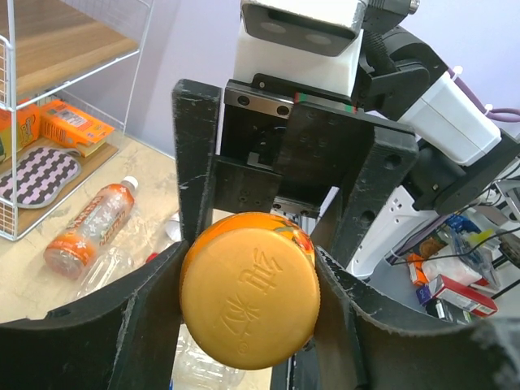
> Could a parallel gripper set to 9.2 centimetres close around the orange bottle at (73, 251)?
yes
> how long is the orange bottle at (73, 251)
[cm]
It measures roughly 21.3 centimetres.
